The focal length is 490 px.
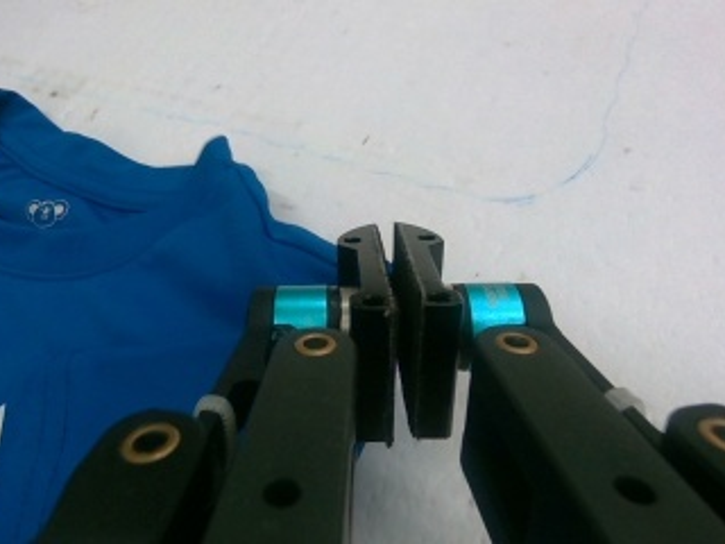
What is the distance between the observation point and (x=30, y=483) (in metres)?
0.120

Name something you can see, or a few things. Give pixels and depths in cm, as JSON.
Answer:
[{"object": "shirt", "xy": [28, 307], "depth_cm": 15.0}]

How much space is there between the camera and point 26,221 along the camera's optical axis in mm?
170

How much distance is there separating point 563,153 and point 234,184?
106 millimetres

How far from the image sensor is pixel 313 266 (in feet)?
0.435

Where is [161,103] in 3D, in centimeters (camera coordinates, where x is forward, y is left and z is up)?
(20.4, 8.5, 7.2)

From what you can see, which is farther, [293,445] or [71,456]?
[71,456]

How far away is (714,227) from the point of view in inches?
5.60

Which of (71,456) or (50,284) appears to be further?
(50,284)

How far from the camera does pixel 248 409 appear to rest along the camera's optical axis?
0.071m

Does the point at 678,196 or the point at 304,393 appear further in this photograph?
the point at 678,196

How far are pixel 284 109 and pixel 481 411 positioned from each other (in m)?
0.154

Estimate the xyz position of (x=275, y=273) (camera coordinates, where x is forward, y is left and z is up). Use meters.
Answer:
(0.127, 0.023, 0.000)

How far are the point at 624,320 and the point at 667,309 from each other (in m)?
0.011

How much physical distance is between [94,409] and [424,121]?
139mm

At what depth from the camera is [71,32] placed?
24.8cm

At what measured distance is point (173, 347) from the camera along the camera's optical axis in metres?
0.125

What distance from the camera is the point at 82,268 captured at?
15.6 centimetres
